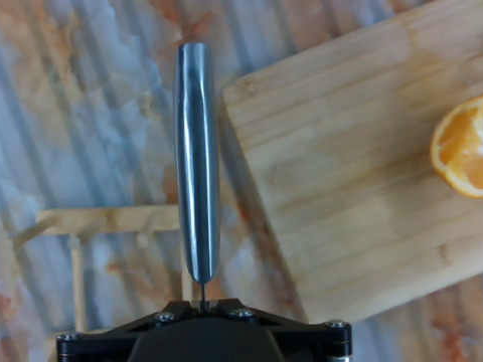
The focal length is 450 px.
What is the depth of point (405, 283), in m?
0.402
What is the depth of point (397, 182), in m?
0.393
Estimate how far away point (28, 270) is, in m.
0.410
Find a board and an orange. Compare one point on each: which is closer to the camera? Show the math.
Board: pixel (383, 237), depth ≈ 39.7 cm
Orange: pixel (478, 147), depth ≈ 35.1 cm
Comparison: 35.1 < 39.7
Answer: orange
